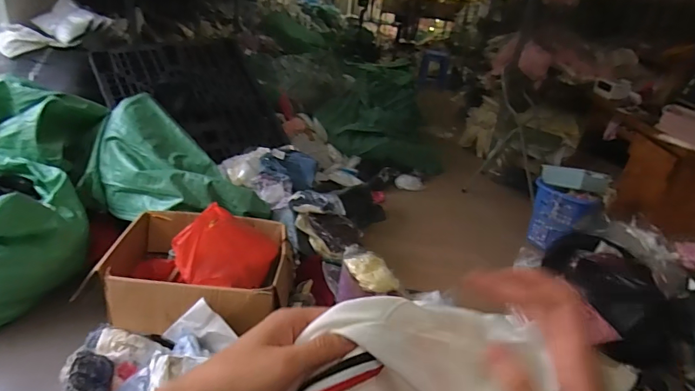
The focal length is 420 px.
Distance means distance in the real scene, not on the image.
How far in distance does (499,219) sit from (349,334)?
7.945 ft

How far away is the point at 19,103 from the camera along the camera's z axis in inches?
71.67

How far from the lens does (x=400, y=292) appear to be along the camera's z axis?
1.730 m

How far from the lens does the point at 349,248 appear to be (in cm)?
176.4

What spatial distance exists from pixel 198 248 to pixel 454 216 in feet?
5.308

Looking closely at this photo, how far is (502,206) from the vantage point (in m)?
2.702

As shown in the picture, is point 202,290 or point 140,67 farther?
point 140,67

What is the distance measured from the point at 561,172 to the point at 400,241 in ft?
2.958

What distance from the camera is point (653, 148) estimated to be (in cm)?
215.0

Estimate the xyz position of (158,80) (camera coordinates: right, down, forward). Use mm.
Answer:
(-975, -591, 2186)

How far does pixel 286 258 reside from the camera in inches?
62.23

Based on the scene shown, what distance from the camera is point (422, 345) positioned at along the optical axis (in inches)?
13.99

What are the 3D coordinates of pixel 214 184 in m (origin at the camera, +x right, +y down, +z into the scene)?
(-0.566, -0.047, 1.813)

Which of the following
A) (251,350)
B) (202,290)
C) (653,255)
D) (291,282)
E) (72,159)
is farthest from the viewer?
(653,255)

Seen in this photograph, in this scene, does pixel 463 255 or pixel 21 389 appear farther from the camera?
pixel 463 255

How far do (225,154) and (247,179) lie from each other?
261 mm

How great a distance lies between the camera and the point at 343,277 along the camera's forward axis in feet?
5.541

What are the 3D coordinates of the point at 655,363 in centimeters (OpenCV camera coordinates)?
(110.7, 60.5, 152.6)

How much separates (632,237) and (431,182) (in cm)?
120.0

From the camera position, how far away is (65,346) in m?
1.560

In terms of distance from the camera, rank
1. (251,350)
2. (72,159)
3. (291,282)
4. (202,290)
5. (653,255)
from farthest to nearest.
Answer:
1. (653,255)
2. (72,159)
3. (291,282)
4. (202,290)
5. (251,350)

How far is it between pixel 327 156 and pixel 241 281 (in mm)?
1260
